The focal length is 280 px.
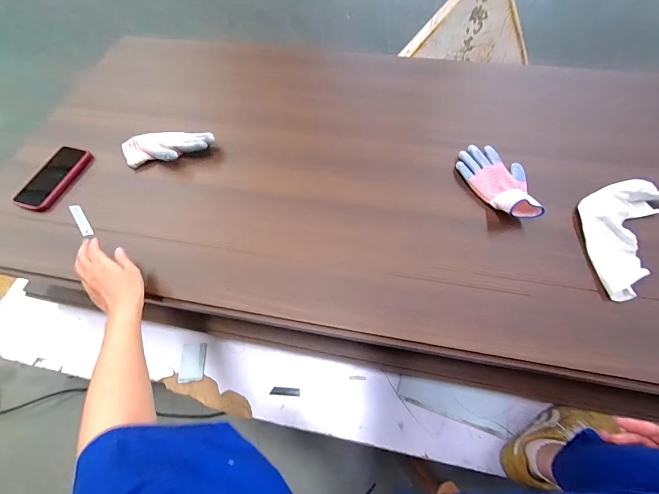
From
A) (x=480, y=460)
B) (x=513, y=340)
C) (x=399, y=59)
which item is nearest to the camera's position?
(x=513, y=340)

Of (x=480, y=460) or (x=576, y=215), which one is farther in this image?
(x=480, y=460)

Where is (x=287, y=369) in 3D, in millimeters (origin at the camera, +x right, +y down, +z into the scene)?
(-99, 289, 665)

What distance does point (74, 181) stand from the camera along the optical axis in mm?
608

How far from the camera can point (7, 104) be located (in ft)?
4.608

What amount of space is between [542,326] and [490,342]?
0.094 meters

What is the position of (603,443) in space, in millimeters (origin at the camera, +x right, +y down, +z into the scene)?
(358, 257, 366)

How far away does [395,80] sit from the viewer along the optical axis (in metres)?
1.054

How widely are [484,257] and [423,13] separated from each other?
1.756 metres

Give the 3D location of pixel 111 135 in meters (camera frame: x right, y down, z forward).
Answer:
(-0.522, -0.267, 0.672)

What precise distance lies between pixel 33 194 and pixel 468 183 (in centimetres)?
92.2

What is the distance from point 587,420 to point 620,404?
0.231 ft

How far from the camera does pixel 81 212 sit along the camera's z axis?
572 mm

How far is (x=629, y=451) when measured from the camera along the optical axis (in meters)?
0.333

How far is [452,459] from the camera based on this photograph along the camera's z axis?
57.8 cm

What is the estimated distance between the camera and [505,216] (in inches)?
20.86

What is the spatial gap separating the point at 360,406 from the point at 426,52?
1.173m

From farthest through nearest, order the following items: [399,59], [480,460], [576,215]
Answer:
[399,59] → [480,460] → [576,215]

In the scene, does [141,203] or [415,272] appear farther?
[141,203]

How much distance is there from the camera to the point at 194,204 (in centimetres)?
60.7

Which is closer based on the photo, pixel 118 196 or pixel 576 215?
pixel 576 215

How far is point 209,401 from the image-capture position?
2.090 ft

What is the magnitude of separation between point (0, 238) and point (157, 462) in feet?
2.067
